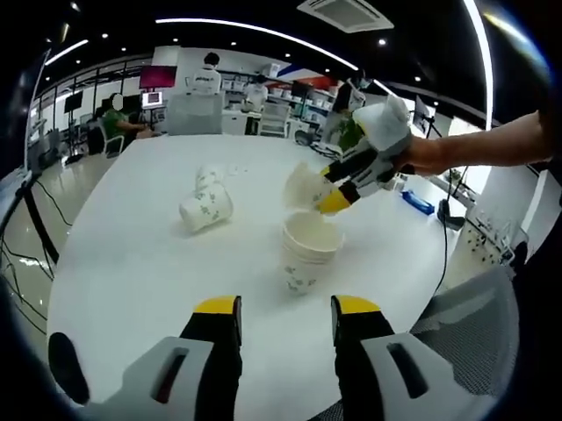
For the surface at x=169, y=278 versus the surface at x=283, y=343, closer to the camera is the surface at x=283, y=343.
Seen from the camera, the surface at x=250, y=181 lies at a depth of 540 millimeters.
The depth of the surface at x=213, y=81 exceeds that of the surface at x=441, y=247 by 1199 millimeters.
Going straight from the surface at x=283, y=343 to the surface at x=169, y=278 covers 186 millimeters.
